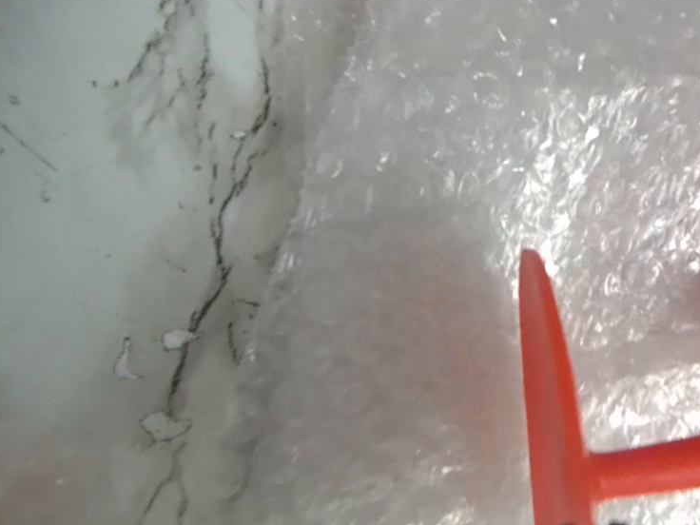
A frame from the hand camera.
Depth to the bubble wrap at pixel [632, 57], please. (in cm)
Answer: 14.6
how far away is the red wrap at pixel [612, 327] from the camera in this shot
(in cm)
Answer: Not found.
